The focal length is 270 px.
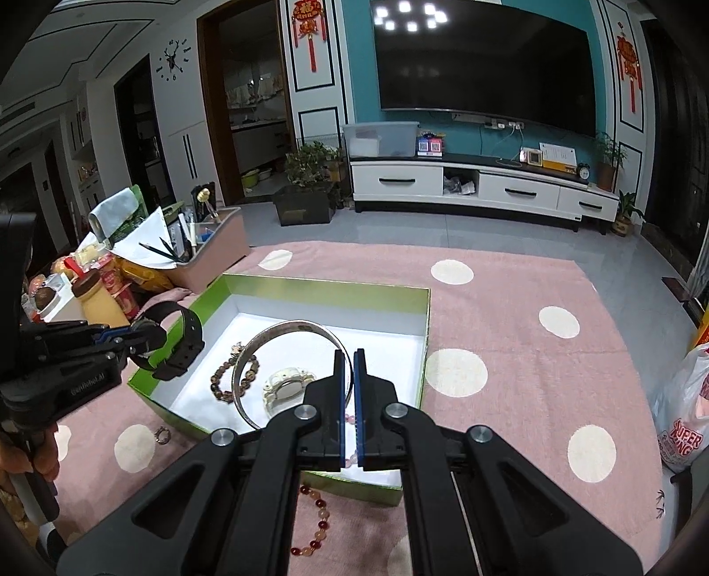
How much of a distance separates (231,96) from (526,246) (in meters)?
4.206

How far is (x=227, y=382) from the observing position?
0.287 meters

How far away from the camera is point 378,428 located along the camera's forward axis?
0.075 metres

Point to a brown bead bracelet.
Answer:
[224,381]

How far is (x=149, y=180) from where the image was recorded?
2.879 m

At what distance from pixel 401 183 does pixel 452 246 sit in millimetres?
562

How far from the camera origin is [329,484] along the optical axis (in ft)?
0.504

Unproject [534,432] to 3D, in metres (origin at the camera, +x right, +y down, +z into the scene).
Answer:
(0.181, 0.143, 0.196)

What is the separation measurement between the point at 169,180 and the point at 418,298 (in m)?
3.344

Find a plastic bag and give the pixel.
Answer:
(682, 407)

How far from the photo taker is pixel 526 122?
137.5 cm

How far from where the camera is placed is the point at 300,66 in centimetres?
153.8

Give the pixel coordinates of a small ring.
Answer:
(161, 435)

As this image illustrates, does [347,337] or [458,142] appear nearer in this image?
[347,337]

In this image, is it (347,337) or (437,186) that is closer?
(347,337)

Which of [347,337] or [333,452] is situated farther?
[347,337]

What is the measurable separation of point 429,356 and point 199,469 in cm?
28.0

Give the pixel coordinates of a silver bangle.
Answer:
(266, 354)

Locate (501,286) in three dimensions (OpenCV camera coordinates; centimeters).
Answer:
(23.9, -0.2, 38.7)

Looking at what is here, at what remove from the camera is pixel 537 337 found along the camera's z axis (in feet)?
0.959

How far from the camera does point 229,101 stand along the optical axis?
3.044 meters
